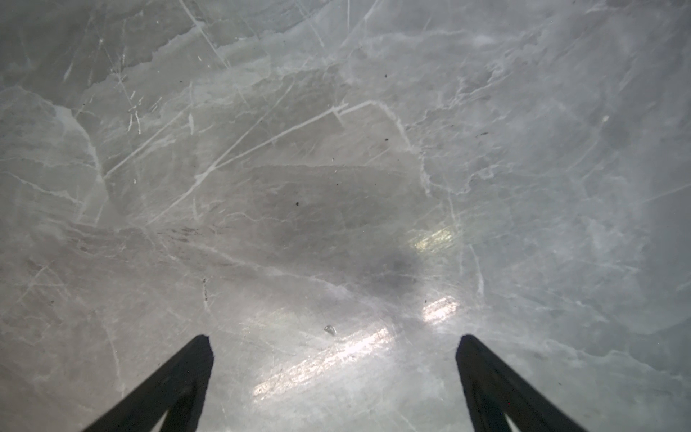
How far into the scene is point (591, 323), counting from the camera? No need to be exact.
It's about 5 inches away.
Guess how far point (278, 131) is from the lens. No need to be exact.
About 6 inches.
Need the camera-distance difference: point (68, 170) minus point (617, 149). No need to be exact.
Depth difference is 1 inch.
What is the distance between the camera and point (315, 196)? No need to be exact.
6 inches or so.
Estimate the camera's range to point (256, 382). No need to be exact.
Depth: 6 inches.
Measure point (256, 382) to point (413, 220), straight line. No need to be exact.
5 inches
